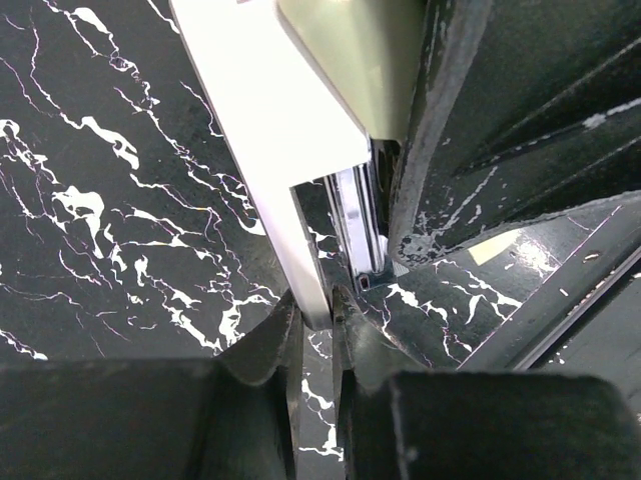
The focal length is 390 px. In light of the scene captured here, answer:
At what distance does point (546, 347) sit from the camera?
0.943ft

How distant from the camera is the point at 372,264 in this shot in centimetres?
11.9

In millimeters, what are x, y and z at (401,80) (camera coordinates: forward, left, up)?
(72, -15, 30)

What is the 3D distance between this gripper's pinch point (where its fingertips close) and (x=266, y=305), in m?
0.149

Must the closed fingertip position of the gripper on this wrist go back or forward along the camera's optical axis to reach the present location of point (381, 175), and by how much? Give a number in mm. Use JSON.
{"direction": "back", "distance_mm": 45}

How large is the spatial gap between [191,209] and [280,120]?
8.70 inches

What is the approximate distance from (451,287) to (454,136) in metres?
0.227

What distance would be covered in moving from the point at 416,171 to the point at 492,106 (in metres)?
0.018

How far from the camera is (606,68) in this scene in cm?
6.2

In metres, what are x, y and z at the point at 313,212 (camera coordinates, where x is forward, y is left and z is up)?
(0.279, 0.006, 0.022)

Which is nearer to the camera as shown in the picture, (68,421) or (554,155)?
(68,421)

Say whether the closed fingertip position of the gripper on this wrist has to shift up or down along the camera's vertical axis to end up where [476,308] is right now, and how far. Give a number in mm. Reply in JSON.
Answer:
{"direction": "down", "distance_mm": 28}

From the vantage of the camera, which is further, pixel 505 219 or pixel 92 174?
pixel 92 174

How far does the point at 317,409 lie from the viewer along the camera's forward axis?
11.82 inches

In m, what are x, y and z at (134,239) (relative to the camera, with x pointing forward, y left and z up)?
(0.290, 0.140, 0.003)

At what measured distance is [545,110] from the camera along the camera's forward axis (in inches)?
2.67

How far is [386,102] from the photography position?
7.4cm

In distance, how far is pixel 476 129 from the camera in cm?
7.0

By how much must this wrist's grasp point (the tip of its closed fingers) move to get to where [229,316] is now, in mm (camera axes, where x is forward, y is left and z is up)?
(144, 67, -36)

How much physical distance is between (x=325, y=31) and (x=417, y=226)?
4.7 centimetres

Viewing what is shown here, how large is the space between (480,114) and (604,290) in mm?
281

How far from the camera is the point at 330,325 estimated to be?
0.409 feet

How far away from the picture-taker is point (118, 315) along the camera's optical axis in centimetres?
29.9

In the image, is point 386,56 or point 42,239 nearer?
point 386,56

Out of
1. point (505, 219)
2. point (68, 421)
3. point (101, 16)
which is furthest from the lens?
point (101, 16)

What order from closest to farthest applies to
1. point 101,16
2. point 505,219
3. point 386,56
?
1. point 386,56
2. point 505,219
3. point 101,16

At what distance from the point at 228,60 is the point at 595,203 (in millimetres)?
78
